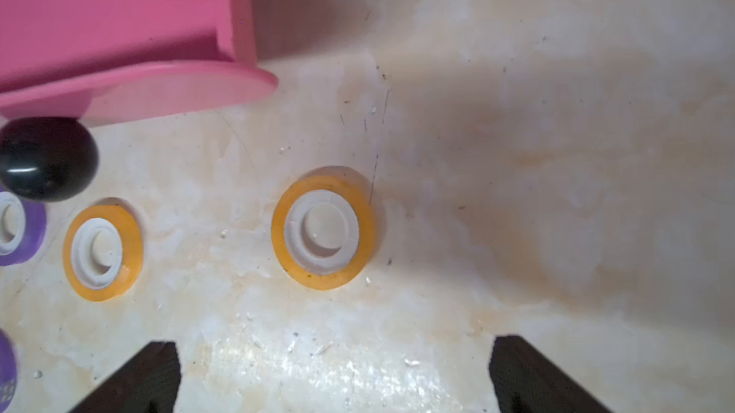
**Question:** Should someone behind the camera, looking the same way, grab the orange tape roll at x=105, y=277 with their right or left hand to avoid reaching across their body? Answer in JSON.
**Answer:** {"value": "left"}

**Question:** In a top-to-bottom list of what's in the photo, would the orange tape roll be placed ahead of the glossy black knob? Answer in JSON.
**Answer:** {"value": "no"}

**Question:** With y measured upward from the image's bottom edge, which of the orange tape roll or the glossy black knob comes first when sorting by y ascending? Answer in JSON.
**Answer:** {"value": "the orange tape roll"}

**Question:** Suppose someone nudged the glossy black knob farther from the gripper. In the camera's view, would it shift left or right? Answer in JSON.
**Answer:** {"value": "left"}

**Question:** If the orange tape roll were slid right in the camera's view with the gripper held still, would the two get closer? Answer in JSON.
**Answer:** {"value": "yes"}

